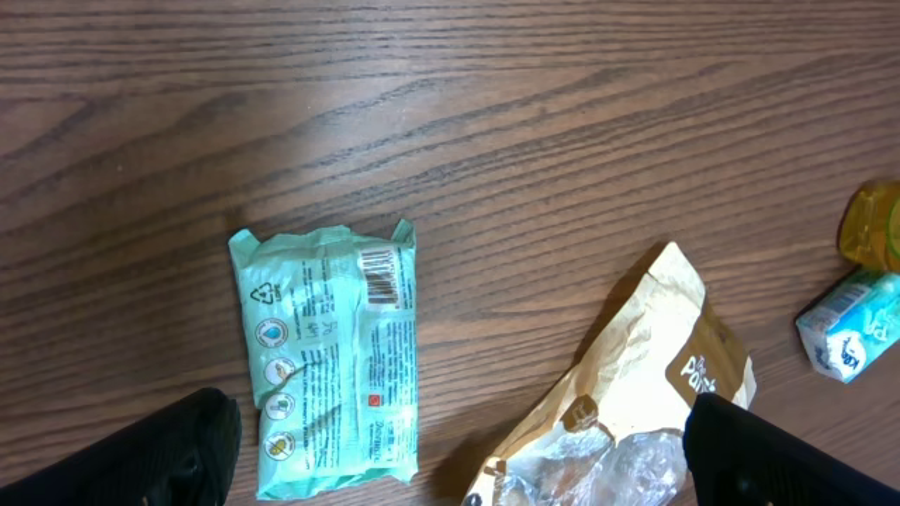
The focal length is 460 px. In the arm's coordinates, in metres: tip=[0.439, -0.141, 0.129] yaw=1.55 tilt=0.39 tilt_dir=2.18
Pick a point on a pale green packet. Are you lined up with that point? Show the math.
Pale green packet: at (326, 280)
Going straight down, the gripper lands at: (368, 275)
Offset right in the picture ≈ -0.017 m
Offset up in the picture ≈ 0.000 m
Picture right, in the arm's axes = (cos(yaw), sin(yaw)) = (cos(1.55), sin(1.55)) = (0.021, 1.000)
Picture up, in the arm's axes = (-sin(yaw), cos(yaw)) = (-1.000, 0.021)
Move = offset right · picture right + offset up · picture up = -0.017 · (0.021, 1.000) + 0.000 · (-1.000, 0.021) = (0.000, -0.017) m
Goal = tip + move = (0.439, -0.141) + (0.000, -0.017) = (0.439, -0.158) m
Length of the move = √(0.000² + (-0.017)²) = 0.017 m
Lined up (within 0.02 m)? 0.017 < 0.02, so yes
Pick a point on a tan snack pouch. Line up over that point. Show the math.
Tan snack pouch: at (664, 356)
Going straight down, the gripper lands at: (368, 275)
Offset right in the picture ≈ 0.162 m
Offset up in the picture ≈ -0.059 m
Picture right, in the arm's axes = (cos(yaw), sin(yaw)) = (cos(1.55), sin(1.55)) = (0.021, 1.000)
Picture up, in the arm's axes = (-sin(yaw), cos(yaw)) = (-1.000, 0.021)
Move = offset right · picture right + offset up · picture up = 0.162 · (0.021, 1.000) + (-0.059) · (-1.000, 0.021) = (0.062, 0.161) m
Goal = tip + move = (0.439, -0.141) + (0.062, 0.161) = (0.501, 0.020) m
Length of the move = √(0.062² + 0.161²) = 0.173 m
Lined up to begin with (within 0.02 m)? 0.173 ≥ 0.02, so no
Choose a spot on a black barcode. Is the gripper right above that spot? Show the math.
Black barcode: at (380, 271)
Going straight down, the gripper lands at: (368, 275)
Offset right in the picture ≈ 0.006 m
Offset up in the picture ≈ 0.001 m
Picture right, in the arm's axes = (cos(yaw), sin(yaw)) = (cos(1.55), sin(1.55)) = (0.021, 1.000)
Picture up, in the arm's axes = (-sin(yaw), cos(yaw)) = (-1.000, 0.021)
Move = offset right · picture right + offset up · picture up = 0.006 · (0.021, 1.000) + 0.001 · (-1.000, 0.021) = (-0.001, 0.006) m
Goal = tip + move = (0.439, -0.141) + (-0.001, 0.006) = (0.438, -0.135) m
Length of the move = √((-0.001)² + 0.006²) = 0.006 m
Lined up (within 0.02 m)? 0.006 < 0.02, so yes
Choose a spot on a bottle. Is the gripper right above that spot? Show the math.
Bottle: at (869, 226)
Going straight down, the gripper lands at: (368, 275)
Offset right in the picture ≈ 0.337 m
Offset up in the picture ≈ 0.005 m
Picture right, in the arm's axes = (cos(yaw), sin(yaw)) = (cos(1.55), sin(1.55)) = (0.021, 1.000)
Picture up, in the arm's axes = (-sin(yaw), cos(yaw)) = (-1.000, 0.021)
Move = offset right · picture right + offset up · picture up = 0.337 · (0.021, 1.000) + 0.005 · (-1.000, 0.021) = (0.002, 0.337) m
Goal = tip + move = (0.439, -0.141) + (0.002, 0.337) = (0.441, 0.196) m
Length of the move = √(0.002² + 0.337²) = 0.337 m
Lined up (within 0.02 m)? 0.337 ≥ 0.02, so no
